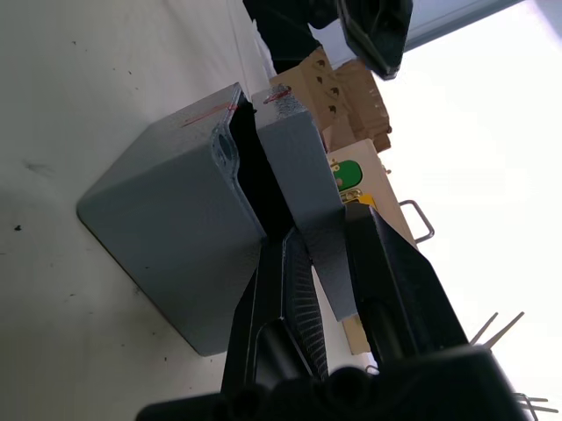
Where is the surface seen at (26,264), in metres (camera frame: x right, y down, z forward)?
(-0.048, 0.010, 0.064)

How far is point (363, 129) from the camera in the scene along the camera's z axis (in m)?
0.48

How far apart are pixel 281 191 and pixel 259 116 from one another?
0.02m

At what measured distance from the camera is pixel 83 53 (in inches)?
3.80

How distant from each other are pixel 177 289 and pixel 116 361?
2.3cm

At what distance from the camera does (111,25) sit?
0.12 metres

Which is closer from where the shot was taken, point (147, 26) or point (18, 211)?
point (18, 211)

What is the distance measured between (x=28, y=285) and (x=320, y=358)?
6.0 centimetres

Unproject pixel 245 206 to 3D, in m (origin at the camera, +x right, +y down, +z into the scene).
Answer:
(-0.009, -0.001, 0.088)

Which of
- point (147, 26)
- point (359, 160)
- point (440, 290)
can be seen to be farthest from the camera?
point (359, 160)

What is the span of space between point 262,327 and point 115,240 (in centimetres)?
4.5

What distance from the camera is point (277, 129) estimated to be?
84mm

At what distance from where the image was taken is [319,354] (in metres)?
0.08

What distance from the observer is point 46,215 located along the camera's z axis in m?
0.07

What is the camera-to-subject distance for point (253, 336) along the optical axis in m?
0.06

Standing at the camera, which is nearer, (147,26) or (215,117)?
(215,117)

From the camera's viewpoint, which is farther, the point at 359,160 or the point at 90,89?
the point at 359,160

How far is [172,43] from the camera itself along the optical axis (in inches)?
6.81

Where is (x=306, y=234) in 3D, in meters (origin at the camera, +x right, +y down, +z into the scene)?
(0.007, 0.007, 0.097)

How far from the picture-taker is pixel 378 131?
47.1 centimetres

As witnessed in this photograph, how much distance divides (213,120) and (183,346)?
74 mm

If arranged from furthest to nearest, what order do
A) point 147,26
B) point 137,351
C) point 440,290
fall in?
point 147,26 → point 137,351 → point 440,290

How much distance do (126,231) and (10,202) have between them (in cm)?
2.5
